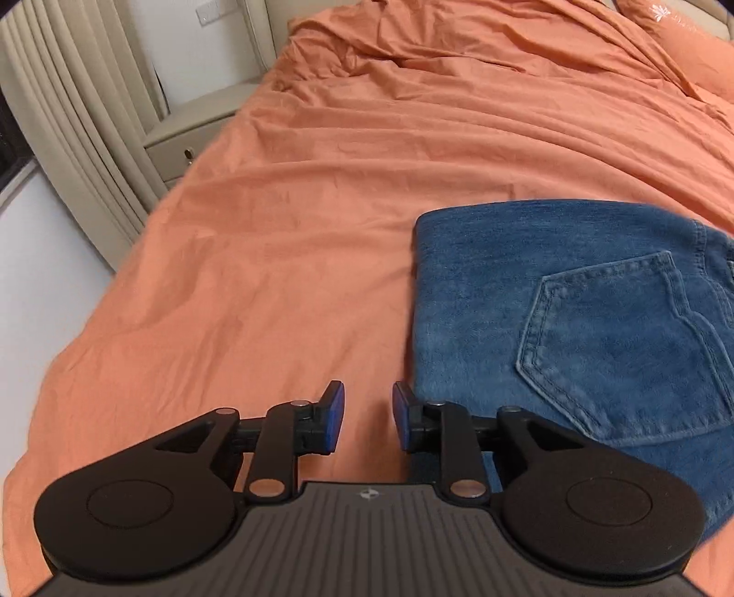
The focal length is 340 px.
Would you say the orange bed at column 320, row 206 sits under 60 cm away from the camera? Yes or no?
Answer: Yes
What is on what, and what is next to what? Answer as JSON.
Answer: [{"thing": "folded blue denim item", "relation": "on", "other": "orange bed"}, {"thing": "nightstand", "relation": "next to", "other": "orange bed"}, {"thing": "curtain", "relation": "next to", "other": "nightstand"}]
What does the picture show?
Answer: A black gripper with blue-tipped jaws is in front of a bed with an orange cover, on which lies a piece of blue denim with a pocket, with a nightstand and pale curtain in the background.
